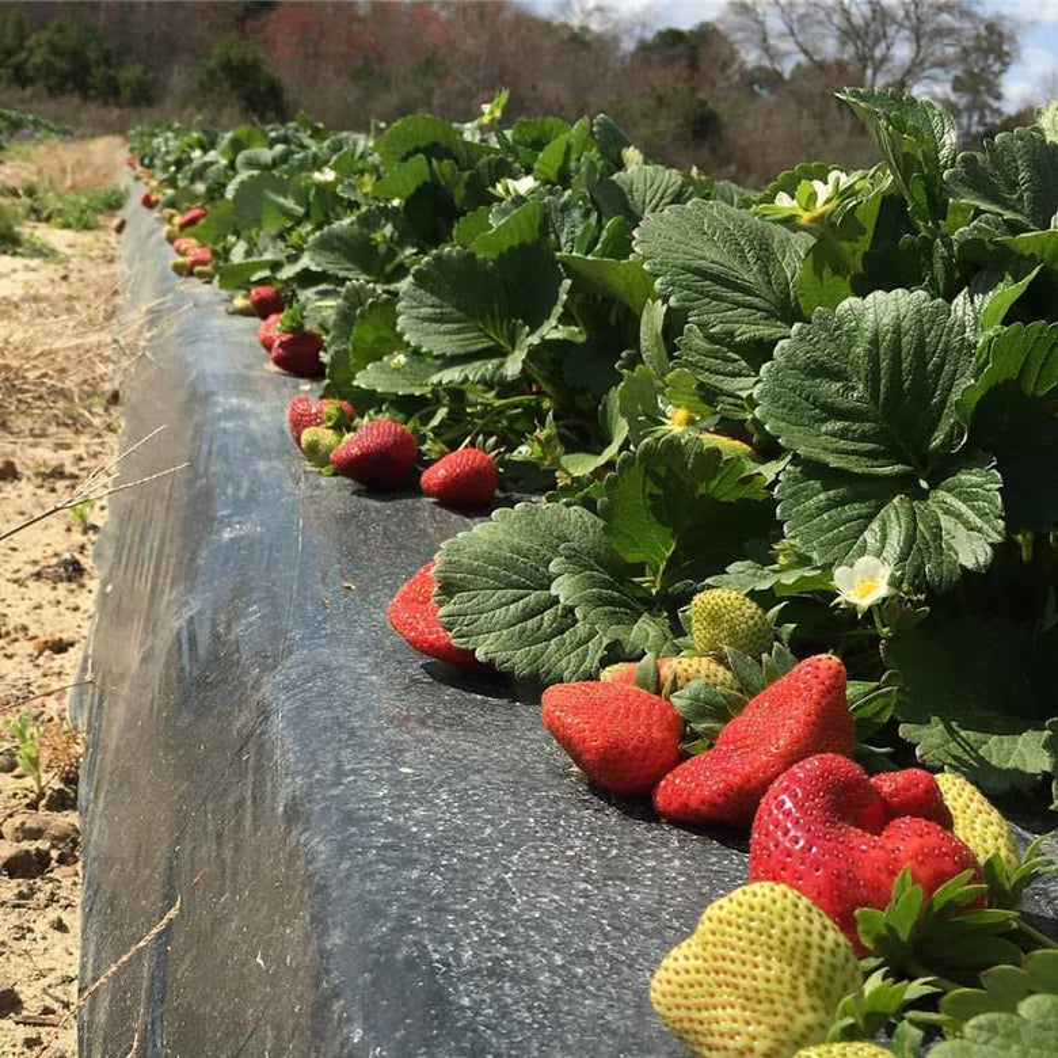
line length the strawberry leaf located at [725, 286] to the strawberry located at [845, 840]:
264 millimeters
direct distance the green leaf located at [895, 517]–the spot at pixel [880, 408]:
40 millimeters
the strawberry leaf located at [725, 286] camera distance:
728 millimeters
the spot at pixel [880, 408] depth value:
645 millimeters
